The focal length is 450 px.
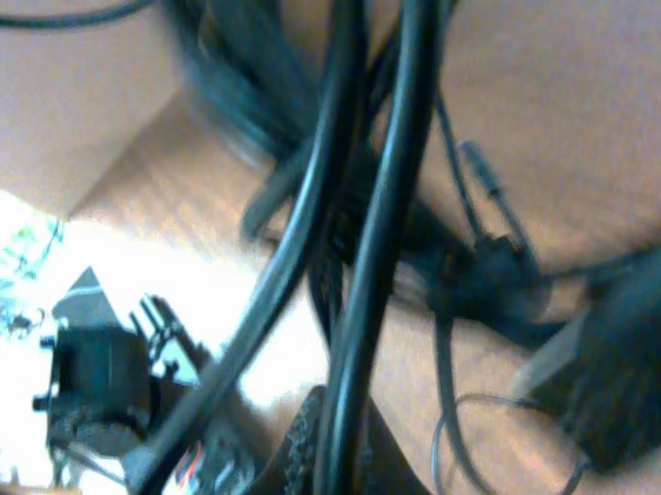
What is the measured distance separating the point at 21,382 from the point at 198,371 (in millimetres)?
180

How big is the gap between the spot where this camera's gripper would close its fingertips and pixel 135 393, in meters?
0.30

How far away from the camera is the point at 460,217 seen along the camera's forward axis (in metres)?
0.42

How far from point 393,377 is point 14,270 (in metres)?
2.31

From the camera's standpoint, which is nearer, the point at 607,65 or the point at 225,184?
the point at 607,65

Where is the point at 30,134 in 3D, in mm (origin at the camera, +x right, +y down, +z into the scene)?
(-478, -181, 722)

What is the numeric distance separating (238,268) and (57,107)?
0.46 meters

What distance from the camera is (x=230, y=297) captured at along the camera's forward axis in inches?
20.32

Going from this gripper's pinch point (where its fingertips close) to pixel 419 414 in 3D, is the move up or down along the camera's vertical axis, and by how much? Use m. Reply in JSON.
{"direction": "down", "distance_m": 0.098}

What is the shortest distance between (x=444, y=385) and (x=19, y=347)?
1.023 ft

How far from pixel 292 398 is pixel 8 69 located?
648 mm

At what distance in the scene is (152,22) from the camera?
0.75 meters

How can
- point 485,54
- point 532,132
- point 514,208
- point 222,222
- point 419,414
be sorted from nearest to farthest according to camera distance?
point 419,414, point 514,208, point 532,132, point 485,54, point 222,222

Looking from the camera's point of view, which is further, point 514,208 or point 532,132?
point 532,132

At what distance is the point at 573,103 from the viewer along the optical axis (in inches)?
16.34

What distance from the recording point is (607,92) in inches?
15.88

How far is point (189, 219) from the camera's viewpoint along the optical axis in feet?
2.06

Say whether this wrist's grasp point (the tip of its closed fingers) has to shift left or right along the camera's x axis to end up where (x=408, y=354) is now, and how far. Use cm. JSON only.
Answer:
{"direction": "right", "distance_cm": 6.4}

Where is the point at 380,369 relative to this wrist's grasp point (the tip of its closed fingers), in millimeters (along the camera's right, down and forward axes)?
(41, 71, 291)

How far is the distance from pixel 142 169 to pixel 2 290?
72.36 inches

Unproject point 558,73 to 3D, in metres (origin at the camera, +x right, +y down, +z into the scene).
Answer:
(0.230, -0.175, 0.440)

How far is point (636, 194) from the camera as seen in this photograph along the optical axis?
34.8 cm

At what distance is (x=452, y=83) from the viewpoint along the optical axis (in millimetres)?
505

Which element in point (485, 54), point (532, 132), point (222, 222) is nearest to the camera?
point (532, 132)

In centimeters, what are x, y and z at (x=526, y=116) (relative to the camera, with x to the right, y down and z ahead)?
(19.4, -13.0, 43.5)

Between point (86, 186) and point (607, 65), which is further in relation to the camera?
point (86, 186)

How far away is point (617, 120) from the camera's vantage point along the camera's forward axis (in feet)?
1.26
